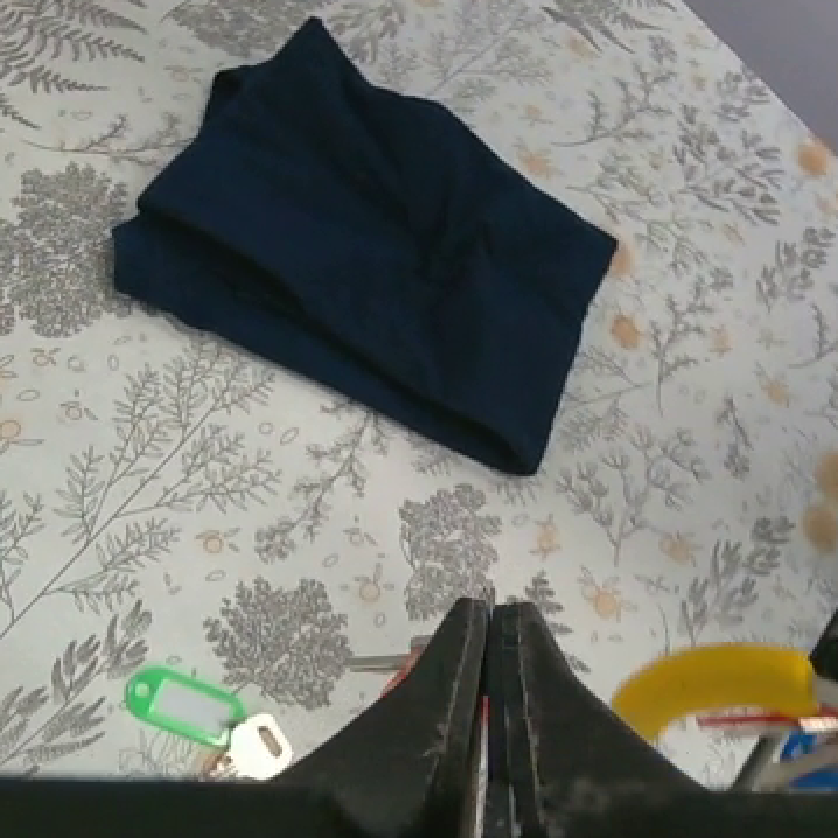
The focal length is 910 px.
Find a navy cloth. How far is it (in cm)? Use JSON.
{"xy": [337, 225], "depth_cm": 44.1}
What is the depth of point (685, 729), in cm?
45.6
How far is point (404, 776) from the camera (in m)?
0.076
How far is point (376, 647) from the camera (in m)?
0.408
